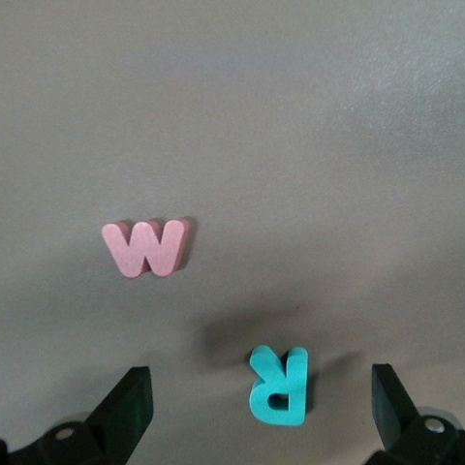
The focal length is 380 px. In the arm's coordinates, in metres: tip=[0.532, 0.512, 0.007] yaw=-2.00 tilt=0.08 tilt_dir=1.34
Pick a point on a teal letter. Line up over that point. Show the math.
Teal letter: pixel (277, 401)
Spot straight below the gripper: (262, 369)
Error right in the picture ≈ 0.006 m
Error up in the picture ≈ -0.018 m
Picture right, in the arm's axes = (cos(yaw), sin(yaw)) = (cos(-2.00), sin(-2.00)) = (-0.416, -0.909)
Picture up, in the arm's axes = (-sin(yaw), cos(yaw)) = (0.909, -0.416)
Move = error right × picture right + error up × picture up = 0.006 × (-0.416, -0.909) + (-0.018) × (0.909, -0.416) = (-0.019, 0.002) m
Target = tip + move = (0.532, 0.512) + (-0.019, 0.002) = (0.513, 0.514) m
Length of the move = √((-0.019)² + 0.002²) = 0.019 m
Lined up before moving (within 0.02 m)? 0.019 < 0.02, so yes
